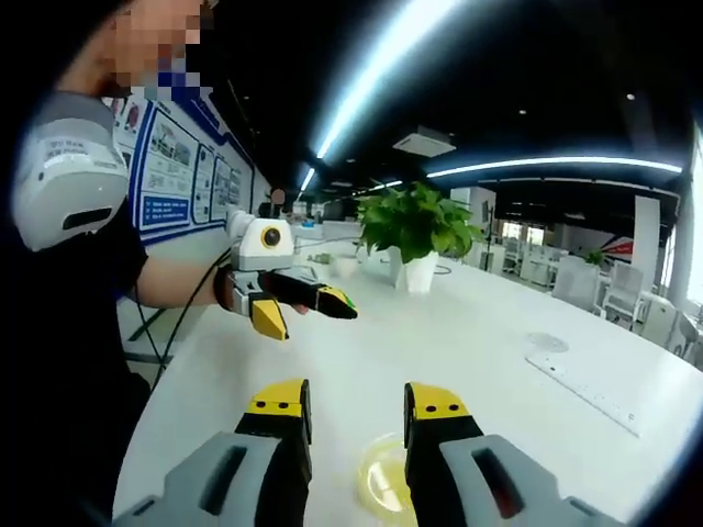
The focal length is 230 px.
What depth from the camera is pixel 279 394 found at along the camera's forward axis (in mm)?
82

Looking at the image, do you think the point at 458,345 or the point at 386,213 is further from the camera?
the point at 386,213

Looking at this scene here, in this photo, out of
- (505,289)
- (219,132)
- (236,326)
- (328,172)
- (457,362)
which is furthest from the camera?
(328,172)

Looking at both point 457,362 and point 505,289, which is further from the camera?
point 505,289

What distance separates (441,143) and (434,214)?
3.717 metres

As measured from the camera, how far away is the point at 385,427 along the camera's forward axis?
200 mm

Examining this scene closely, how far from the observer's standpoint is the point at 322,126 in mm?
3688

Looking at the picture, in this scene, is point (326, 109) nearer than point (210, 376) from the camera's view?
No

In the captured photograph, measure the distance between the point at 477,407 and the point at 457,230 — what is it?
0.427 metres

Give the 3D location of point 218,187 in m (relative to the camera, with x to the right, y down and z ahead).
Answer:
(-2.407, -1.401, 3.132)

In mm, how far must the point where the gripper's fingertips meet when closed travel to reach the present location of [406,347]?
262

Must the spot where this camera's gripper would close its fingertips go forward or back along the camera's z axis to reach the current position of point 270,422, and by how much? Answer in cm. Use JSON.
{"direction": "back", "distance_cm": 6.4}

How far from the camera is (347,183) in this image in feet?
18.607

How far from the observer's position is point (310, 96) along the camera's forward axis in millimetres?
2598

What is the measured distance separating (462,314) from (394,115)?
3568 mm

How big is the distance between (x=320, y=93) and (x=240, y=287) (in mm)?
3478

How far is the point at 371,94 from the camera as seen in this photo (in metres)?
2.495

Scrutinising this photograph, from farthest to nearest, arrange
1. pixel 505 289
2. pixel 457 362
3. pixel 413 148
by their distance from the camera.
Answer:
1. pixel 413 148
2. pixel 505 289
3. pixel 457 362

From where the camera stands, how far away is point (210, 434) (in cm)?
14.5

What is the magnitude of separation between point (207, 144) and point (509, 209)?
6.059m

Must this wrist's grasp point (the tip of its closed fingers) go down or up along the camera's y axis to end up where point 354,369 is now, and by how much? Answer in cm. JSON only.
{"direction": "down", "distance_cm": 8.0}

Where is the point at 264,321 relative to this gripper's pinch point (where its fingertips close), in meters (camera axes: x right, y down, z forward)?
(-0.096, -0.013, 0.055)

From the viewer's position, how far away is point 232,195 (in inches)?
158.97

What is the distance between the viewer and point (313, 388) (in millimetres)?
253

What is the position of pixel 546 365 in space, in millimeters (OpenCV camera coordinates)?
(328, 168, 293)

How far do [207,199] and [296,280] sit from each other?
3.491 metres

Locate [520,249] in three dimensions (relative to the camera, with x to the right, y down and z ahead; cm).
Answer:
(322.4, -44.5, 397.4)
